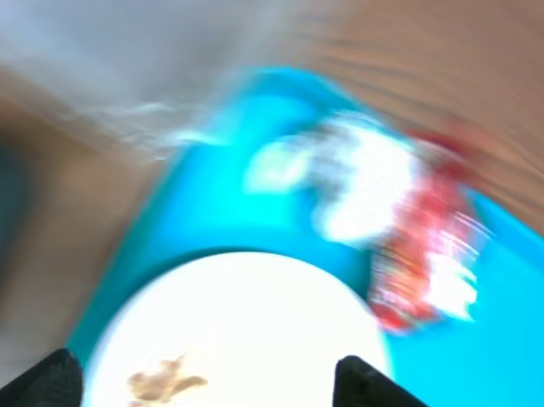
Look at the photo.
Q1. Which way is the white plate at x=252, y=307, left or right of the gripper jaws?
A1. Right

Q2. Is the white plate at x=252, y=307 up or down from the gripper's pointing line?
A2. Down

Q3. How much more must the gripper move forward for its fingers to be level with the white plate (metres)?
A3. Approx. 0.150 m

